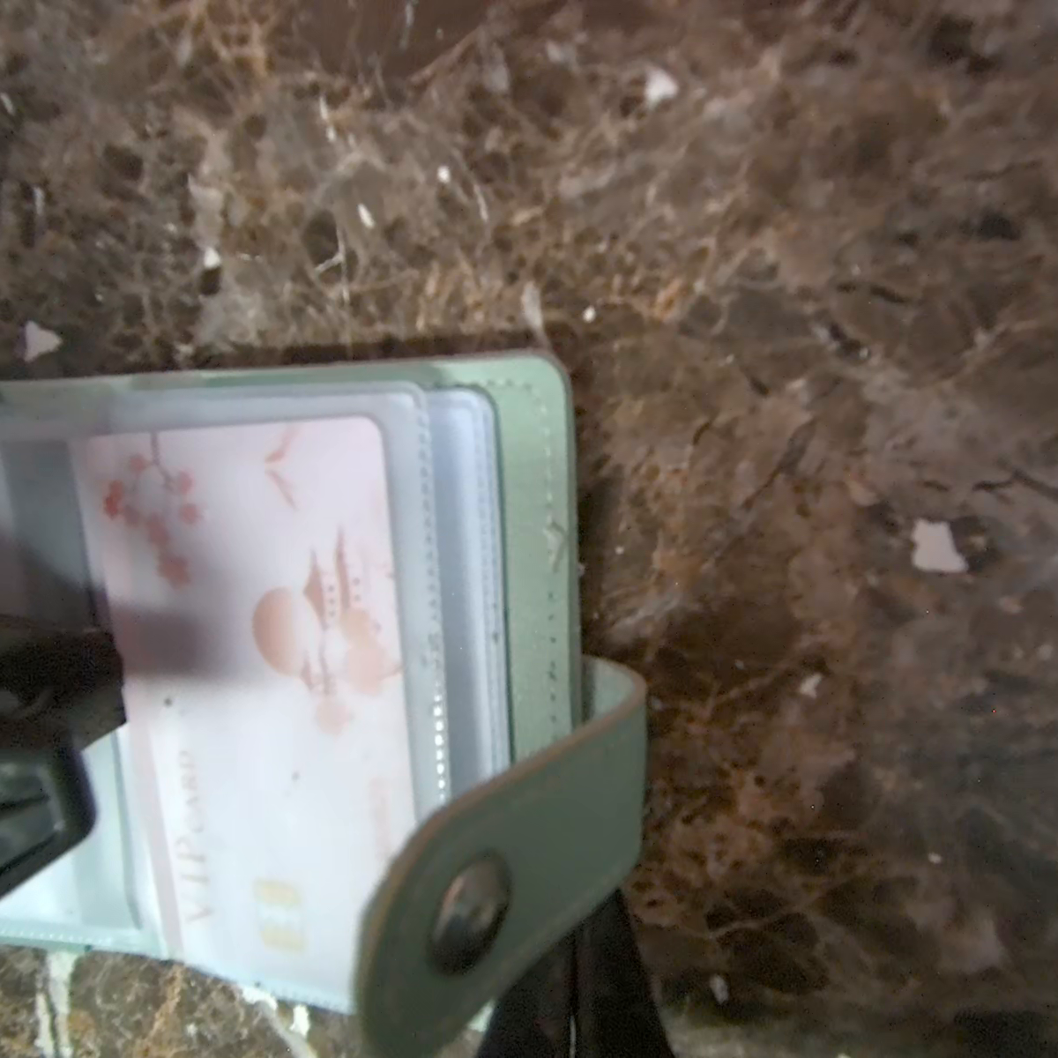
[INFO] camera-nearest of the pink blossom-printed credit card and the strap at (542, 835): the strap
